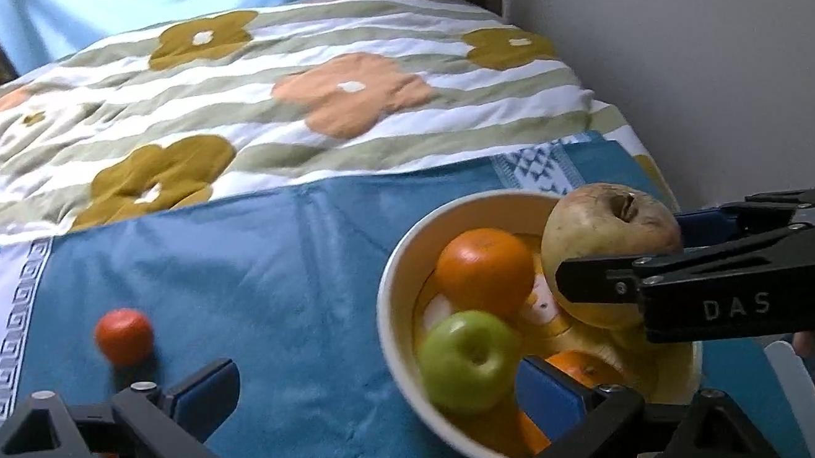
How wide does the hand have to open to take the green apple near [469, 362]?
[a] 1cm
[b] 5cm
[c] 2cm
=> b
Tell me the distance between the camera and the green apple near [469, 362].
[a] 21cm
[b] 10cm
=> a
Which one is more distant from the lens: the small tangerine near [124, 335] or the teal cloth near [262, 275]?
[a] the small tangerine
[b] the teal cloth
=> b
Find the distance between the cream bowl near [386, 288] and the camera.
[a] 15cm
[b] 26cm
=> b
